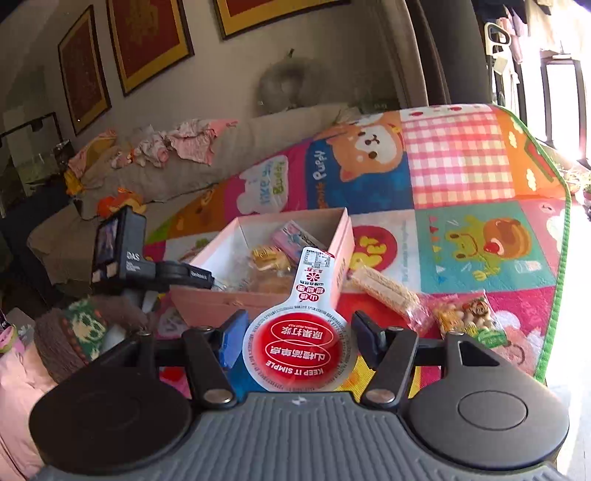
So how far away from us is the cartoon biscuit bag at column 465, row 318 in this picture? Answer in a sentence.
The distance from the camera to the cartoon biscuit bag at column 465, row 318 is 23.8 cm.
The cartoon biscuit bag at column 465, row 318 to point column 153, row 104, how far? Answer in a sentence.
The estimated distance from point column 153, row 104 to the cartoon biscuit bag at column 465, row 318 is 197.9 cm.
Point column 276, row 167 is how far from the camera? Answer in a sentence.
The estimated depth of point column 276, row 167 from the camera is 56.9 cm.
What's the range from the camera to the long cracker bar packet at column 384, row 292? Answer in a sentence.
The long cracker bar packet at column 384, row 292 appears at a camera distance of 29.7 cm.
ok so the colourful play mat at column 480, row 241 and the knitted sleeve at column 74, row 333, which one is further away from the camera in this shot
Answer in a sentence.
Of the colourful play mat at column 480, row 241 and the knitted sleeve at column 74, row 333, the one sitting further away is the colourful play mat.
